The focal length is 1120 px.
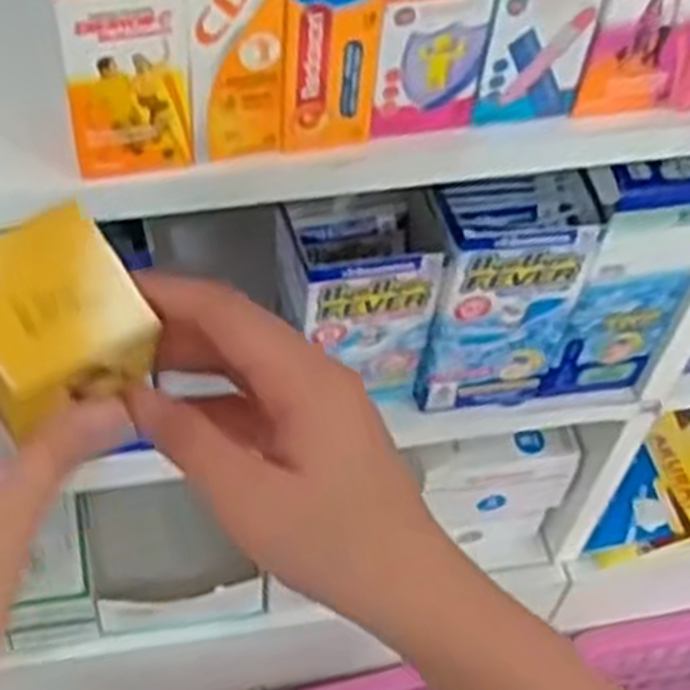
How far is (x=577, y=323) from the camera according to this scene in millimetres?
636

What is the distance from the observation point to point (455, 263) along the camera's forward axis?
1.909 feet

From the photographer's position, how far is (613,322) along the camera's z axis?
0.642 metres

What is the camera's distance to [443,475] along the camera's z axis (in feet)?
2.540

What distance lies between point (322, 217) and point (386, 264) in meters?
0.053

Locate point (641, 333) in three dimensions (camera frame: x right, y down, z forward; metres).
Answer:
(0.167, -0.005, 0.658)

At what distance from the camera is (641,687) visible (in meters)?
0.981

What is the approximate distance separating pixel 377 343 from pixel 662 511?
354 mm

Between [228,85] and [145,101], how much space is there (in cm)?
3.5

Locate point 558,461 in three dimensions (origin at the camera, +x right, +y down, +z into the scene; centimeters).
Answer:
(14.6, 8.2, 78.9)

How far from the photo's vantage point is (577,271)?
59.9cm

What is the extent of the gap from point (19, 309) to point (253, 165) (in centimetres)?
19.7

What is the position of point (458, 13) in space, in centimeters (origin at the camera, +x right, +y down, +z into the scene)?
(4.3, -12.9, 46.1)

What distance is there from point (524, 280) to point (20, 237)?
0.331m

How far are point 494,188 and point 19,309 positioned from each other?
0.343 meters

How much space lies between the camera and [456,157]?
52.7cm

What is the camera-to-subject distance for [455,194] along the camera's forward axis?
595 millimetres

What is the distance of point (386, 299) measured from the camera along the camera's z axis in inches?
23.64
